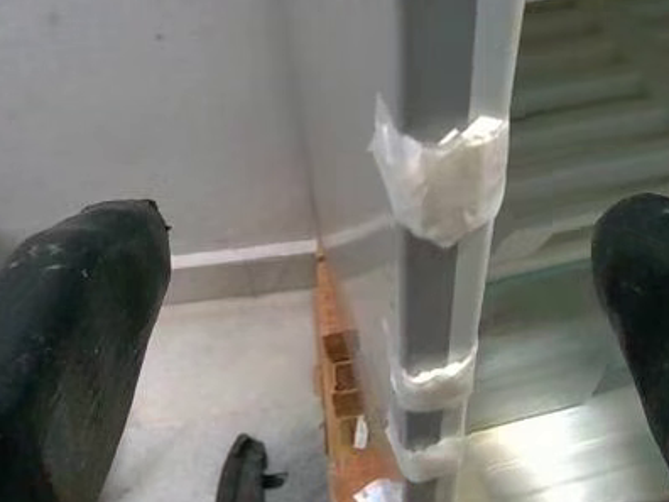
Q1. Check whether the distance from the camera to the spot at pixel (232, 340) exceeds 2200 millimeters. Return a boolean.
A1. False

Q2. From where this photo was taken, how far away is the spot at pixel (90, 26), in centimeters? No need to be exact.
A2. About 65 centimeters.

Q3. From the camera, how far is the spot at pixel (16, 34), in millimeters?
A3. About 647 millimeters.

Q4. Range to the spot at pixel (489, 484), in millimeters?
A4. Somewhere near 552 millimeters.

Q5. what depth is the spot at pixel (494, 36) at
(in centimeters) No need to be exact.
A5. Around 17 centimeters.

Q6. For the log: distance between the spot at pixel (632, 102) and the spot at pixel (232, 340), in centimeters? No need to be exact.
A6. That's roughly 63 centimeters.

